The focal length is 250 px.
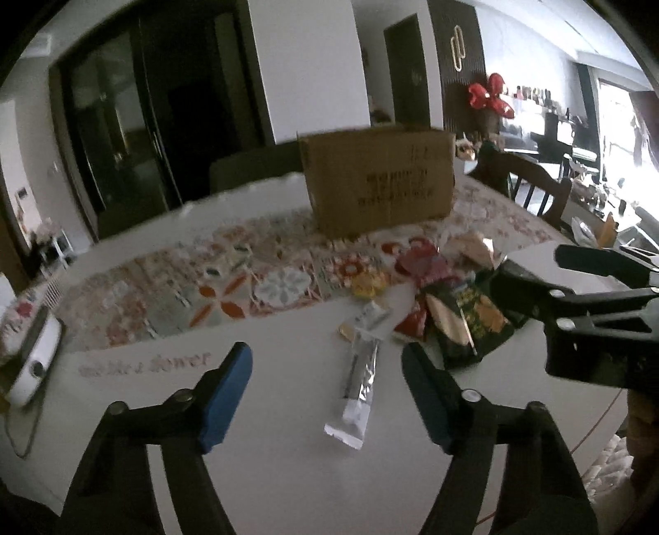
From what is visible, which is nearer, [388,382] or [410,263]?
[388,382]

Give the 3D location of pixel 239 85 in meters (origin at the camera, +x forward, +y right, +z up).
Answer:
(1.126, -0.525, 1.167)

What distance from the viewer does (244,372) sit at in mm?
102

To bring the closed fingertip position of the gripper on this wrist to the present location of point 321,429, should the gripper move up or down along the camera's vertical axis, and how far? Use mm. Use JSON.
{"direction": "down", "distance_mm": 82}

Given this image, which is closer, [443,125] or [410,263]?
[410,263]

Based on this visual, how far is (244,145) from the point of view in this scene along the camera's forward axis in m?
1.388

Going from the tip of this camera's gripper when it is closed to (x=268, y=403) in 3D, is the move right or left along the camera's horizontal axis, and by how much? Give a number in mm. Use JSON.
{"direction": "left", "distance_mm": 49}

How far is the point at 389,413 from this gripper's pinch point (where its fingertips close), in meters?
0.097

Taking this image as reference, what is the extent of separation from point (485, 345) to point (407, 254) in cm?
14.5

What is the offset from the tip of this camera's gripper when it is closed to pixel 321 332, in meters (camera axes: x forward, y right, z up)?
(0.121, -0.004, -0.018)

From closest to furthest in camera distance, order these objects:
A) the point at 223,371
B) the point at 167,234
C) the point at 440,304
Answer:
the point at 223,371 → the point at 440,304 → the point at 167,234

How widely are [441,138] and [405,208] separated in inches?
5.03

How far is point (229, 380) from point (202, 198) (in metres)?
1.766

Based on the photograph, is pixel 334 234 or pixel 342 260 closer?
pixel 342 260

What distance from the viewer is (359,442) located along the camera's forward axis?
0.158m

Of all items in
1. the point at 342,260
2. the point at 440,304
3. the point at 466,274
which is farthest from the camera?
the point at 342,260

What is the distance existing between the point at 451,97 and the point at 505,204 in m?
2.386

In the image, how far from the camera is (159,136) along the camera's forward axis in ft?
3.793

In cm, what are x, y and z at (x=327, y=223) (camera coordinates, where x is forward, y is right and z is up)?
(36.4, 0.2, 8.2)

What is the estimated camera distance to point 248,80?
1.070 m

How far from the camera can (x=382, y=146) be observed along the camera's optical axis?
304 millimetres

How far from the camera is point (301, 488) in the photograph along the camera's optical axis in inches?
5.34

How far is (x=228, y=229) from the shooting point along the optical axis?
492 mm

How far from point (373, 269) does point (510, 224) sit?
29.1 cm

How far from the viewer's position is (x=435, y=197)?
0.372 m

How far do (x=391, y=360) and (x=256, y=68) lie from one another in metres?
1.524

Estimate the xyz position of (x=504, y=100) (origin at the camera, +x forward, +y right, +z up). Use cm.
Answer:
(174.1, 198.7, 199.6)
